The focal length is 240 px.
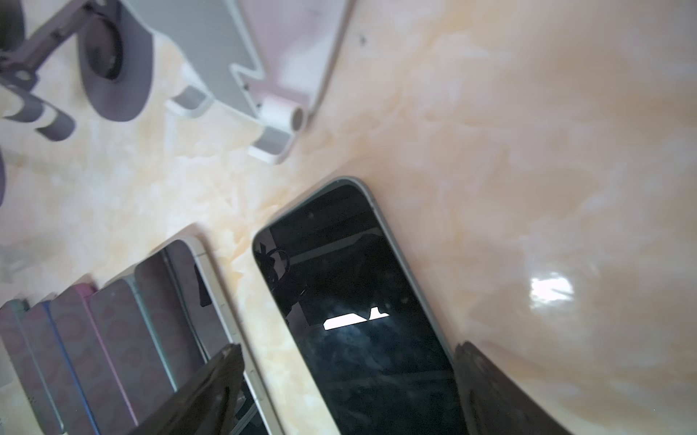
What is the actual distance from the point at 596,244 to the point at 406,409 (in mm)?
101

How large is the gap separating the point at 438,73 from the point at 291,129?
0.062m

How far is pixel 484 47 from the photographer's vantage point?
0.290ft

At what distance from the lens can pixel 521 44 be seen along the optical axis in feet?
0.277

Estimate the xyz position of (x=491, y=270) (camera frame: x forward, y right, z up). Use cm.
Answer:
(9.7, 5.8, -1.9)

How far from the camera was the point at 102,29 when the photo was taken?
0.501 ft

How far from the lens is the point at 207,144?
0.143 meters

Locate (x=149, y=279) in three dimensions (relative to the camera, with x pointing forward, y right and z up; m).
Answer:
(0.164, -0.133, -0.038)

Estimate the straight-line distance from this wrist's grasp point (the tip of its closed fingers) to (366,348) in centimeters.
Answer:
2.8

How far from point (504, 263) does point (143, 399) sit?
0.267 m

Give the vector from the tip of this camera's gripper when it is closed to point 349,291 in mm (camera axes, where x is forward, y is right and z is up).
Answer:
(23, 2, 17)

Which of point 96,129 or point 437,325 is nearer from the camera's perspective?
point 437,325

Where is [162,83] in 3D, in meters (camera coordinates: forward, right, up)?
(0.150, -0.113, 0.078)

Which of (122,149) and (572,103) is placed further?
(122,149)

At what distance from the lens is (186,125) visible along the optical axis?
147 millimetres

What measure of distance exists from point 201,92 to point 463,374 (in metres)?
0.159

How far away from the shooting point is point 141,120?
0.162 meters

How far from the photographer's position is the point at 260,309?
145mm

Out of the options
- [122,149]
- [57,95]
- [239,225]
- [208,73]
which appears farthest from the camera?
[57,95]

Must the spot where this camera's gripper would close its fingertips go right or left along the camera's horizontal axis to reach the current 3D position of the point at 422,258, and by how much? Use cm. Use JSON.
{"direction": "right", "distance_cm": 3.4}

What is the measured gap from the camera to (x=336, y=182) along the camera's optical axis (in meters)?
0.113

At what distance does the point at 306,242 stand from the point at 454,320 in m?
0.075

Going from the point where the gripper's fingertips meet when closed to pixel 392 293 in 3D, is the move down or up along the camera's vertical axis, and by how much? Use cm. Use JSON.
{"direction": "up", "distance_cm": 1.9}

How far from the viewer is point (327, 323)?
0.410ft

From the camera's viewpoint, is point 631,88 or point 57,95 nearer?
point 631,88

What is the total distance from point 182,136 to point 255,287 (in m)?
0.098

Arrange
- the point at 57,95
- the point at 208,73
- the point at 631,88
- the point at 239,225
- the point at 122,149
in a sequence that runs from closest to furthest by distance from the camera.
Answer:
1. the point at 631,88
2. the point at 208,73
3. the point at 239,225
4. the point at 122,149
5. the point at 57,95
